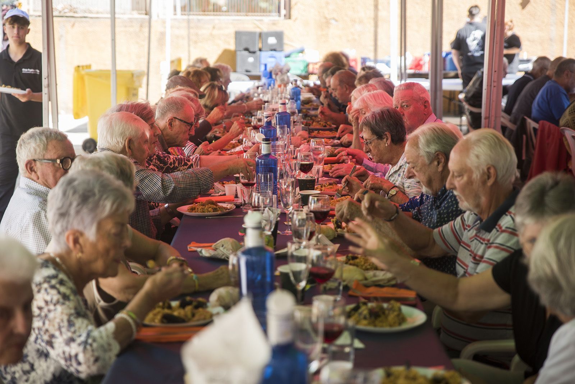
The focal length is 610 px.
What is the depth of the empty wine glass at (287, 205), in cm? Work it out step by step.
Edges: (288, 178), (288, 233)
Actual span ~ 25.4 cm
Span in pixels = 233 - 178 = 55 px
Depth = focal length * actual span / span in pixels = 610 * 25.4 / 55 = 281.7 cm
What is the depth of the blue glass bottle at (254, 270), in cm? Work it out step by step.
Edges: (260, 213), (260, 324)
Actual span ~ 29.8 cm
Span in pixels = 324 - 213 = 111 px
Depth = focal length * actual span / span in pixels = 610 * 29.8 / 111 = 163.8 cm
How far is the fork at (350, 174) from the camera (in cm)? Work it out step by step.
Edges: (355, 164), (336, 197)
Actual span ~ 20.8 cm
Span in pixels = sqrt((355 - 336)**2 + (197 - 164)**2) = 38 px
Depth = focal length * actual span / span in pixels = 610 * 20.8 / 38 = 333.9 cm
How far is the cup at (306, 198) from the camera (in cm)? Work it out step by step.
Edges: (299, 192), (320, 192)
Actual span ~ 10.5 cm
Span in pixels = 320 - 299 = 21 px
Depth = focal length * actual span / span in pixels = 610 * 10.5 / 21 = 305.0 cm
